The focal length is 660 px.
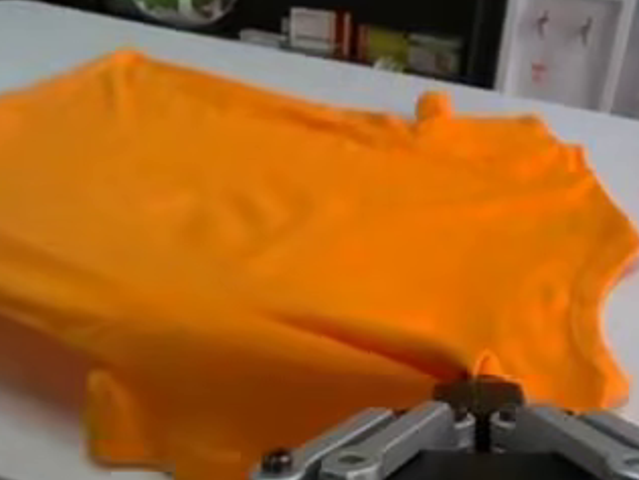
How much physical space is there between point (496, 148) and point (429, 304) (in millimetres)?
248

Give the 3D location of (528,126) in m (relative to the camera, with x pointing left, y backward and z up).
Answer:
(-0.199, -0.605, 0.108)

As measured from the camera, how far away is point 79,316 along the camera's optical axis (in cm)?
29.7

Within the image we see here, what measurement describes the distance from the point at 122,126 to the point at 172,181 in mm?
114

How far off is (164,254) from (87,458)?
149 mm

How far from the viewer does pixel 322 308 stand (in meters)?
0.369

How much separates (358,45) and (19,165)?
5.316ft

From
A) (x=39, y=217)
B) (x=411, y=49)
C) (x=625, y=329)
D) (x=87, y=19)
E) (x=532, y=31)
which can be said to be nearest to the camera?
(x=625, y=329)

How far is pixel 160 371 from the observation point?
11.38 inches

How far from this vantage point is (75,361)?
1.130 ft

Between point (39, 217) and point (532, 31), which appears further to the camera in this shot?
point (532, 31)

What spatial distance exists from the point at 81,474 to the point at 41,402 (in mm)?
51

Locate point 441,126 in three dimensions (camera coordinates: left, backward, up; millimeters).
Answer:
(-112, -593, 103)

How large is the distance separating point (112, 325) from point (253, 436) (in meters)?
0.074

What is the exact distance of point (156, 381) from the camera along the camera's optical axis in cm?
29.1

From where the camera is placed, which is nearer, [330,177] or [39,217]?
[39,217]

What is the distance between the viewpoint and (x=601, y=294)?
377mm

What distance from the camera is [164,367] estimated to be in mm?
288

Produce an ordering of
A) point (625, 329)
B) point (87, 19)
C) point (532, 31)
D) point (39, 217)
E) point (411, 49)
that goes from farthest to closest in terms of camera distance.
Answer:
point (411, 49)
point (532, 31)
point (87, 19)
point (39, 217)
point (625, 329)

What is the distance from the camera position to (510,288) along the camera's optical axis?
15.42 inches

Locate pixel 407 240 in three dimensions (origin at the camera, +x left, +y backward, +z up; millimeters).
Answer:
(-60, -444, 0)

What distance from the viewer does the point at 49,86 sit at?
64.6 cm

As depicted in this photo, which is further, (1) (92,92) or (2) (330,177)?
(1) (92,92)
